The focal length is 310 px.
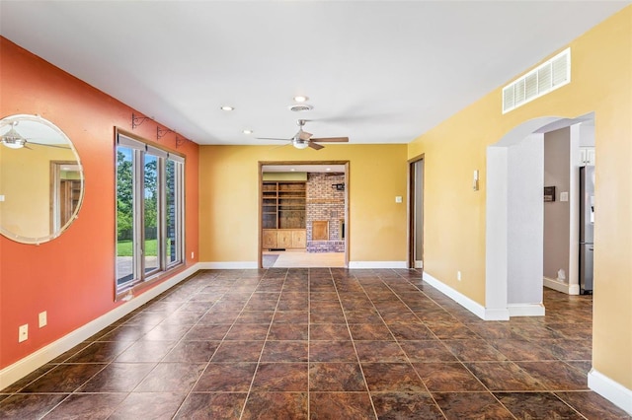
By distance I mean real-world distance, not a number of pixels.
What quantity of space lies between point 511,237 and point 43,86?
16.4ft

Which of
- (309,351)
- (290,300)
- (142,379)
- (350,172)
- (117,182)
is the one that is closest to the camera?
(142,379)

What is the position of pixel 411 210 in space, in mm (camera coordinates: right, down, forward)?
(1953, 10, 6359)

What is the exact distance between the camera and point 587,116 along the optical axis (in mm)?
2463

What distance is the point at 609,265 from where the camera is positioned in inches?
81.7

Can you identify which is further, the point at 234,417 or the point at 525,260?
the point at 525,260

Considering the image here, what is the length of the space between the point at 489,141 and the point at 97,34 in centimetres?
374

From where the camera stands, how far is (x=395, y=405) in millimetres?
2041

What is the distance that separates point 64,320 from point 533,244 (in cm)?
505

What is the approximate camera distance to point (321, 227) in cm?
1056

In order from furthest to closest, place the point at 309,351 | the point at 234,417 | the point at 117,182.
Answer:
the point at 117,182
the point at 309,351
the point at 234,417

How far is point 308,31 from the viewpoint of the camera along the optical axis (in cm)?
219

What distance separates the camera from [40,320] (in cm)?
259

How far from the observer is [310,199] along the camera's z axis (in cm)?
1060

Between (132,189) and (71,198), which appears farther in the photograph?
(132,189)

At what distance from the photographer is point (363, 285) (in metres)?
5.10

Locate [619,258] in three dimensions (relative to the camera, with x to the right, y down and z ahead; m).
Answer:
(1.96, 0.32, 2.01)

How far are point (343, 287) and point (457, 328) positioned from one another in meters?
2.00

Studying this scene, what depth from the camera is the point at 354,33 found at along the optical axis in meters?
2.22

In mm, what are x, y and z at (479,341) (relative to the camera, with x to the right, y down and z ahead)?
(1580, 1274, 3000)

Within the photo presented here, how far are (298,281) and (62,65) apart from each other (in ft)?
13.6

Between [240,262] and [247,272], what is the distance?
423 millimetres

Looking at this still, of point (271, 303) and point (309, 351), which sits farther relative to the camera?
point (271, 303)
